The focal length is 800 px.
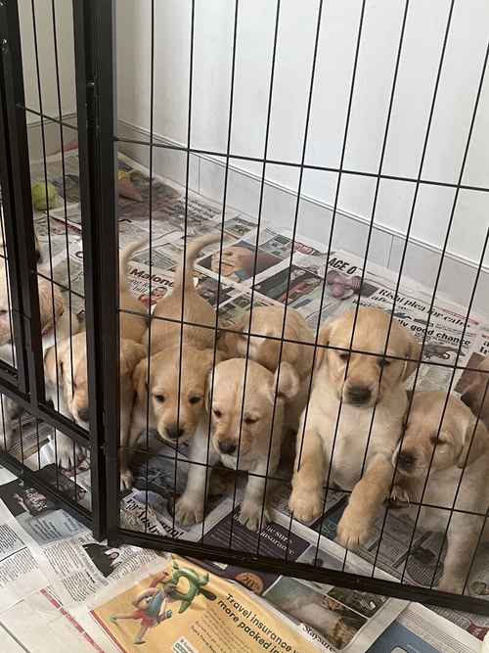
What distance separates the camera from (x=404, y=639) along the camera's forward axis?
1.23m

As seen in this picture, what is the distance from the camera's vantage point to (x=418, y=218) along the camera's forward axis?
1975mm

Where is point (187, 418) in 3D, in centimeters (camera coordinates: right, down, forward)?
(-9, 15, 127)

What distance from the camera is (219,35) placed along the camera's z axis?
216 cm

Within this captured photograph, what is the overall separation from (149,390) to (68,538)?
30 centimetres

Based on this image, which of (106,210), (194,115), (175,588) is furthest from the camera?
(194,115)

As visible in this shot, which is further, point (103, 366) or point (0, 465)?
point (0, 465)

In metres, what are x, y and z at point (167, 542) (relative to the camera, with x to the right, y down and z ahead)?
(-0.13, 0.36, 1.33)

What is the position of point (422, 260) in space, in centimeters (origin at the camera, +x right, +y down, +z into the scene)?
(43, -16, 196)

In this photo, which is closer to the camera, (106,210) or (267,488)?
(106,210)

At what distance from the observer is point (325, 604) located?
1277 mm

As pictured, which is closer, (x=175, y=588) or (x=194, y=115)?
(x=175, y=588)

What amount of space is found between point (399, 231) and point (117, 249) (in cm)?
108

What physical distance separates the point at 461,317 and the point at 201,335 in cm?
67

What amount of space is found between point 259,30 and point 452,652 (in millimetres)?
1545

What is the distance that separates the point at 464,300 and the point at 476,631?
0.81 m

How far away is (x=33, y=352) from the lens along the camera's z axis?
54.0 inches

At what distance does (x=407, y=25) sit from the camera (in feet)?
5.97

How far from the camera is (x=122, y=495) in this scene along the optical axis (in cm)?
143

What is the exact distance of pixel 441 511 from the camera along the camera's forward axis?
1268 millimetres

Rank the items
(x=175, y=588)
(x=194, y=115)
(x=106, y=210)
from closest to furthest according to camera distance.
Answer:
1. (x=106, y=210)
2. (x=175, y=588)
3. (x=194, y=115)

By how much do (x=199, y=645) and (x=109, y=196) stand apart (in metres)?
0.67

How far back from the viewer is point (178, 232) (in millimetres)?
1753
